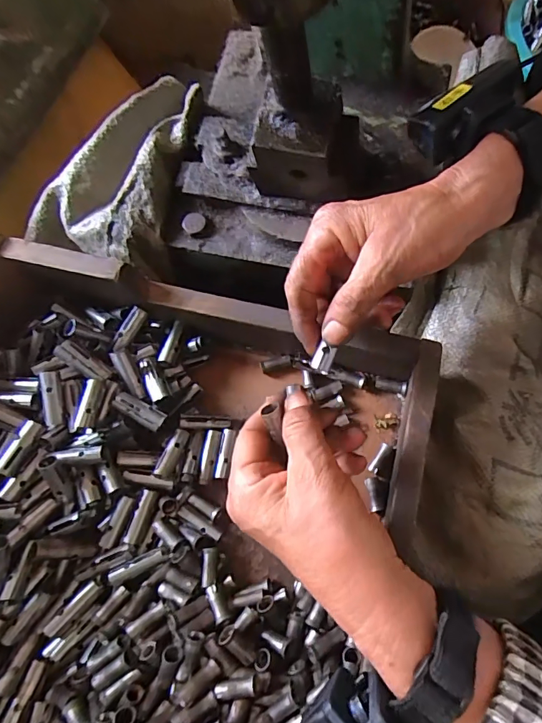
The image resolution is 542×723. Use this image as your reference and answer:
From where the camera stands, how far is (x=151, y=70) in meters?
0.625

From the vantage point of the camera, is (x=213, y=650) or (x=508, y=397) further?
(x=508, y=397)

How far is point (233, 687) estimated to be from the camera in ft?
0.859

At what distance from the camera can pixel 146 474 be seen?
33.7 cm

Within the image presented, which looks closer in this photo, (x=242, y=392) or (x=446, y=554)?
(x=446, y=554)

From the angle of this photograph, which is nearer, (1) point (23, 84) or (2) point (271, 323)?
(2) point (271, 323)

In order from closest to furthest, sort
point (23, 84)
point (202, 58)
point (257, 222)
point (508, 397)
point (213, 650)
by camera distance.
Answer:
point (213, 650) < point (508, 397) < point (257, 222) < point (23, 84) < point (202, 58)

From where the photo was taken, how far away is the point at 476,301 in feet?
1.093

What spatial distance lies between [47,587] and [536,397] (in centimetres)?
37.4

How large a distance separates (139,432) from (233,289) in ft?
0.499

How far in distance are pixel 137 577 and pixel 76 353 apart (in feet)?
0.531

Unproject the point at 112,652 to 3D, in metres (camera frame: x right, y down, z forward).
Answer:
(-0.091, 0.180, 0.287)

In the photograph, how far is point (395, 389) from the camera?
0.335 m

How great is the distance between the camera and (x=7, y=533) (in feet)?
1.024

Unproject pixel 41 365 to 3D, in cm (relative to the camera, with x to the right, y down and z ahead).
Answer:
(-15.4, 0.4, 34.7)

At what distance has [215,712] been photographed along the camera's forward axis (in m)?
0.258

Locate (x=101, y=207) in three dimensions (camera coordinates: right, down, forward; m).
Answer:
(-0.130, -0.125, 0.395)

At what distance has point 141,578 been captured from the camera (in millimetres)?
321

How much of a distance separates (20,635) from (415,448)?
0.922 feet

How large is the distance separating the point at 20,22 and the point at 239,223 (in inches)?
11.62

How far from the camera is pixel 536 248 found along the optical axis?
1.134 ft

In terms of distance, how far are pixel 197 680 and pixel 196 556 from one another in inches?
2.89

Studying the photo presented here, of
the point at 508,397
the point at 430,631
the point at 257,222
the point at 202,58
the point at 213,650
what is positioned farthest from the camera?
the point at 202,58
